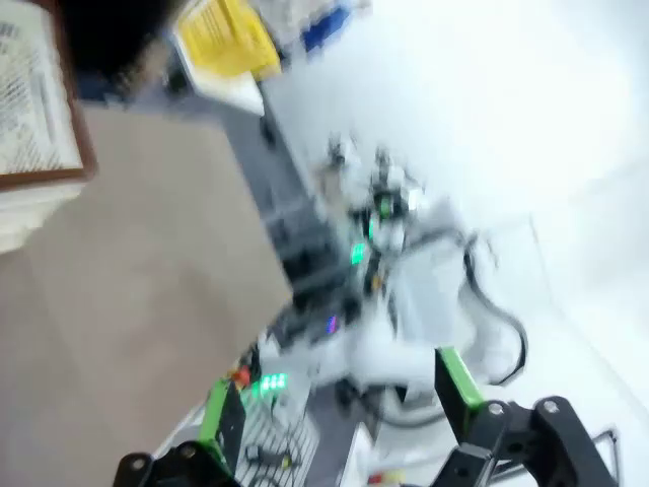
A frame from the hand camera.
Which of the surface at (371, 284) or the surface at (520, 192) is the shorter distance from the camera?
the surface at (371, 284)
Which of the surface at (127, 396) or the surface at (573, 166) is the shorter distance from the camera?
the surface at (127, 396)
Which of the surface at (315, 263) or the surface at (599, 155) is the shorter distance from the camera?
the surface at (315, 263)
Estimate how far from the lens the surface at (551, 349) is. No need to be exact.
approx. 3.2 metres
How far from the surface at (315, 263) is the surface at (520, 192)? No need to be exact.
approx. 2.7 metres
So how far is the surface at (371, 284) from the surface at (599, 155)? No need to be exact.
approx. 3.3 metres
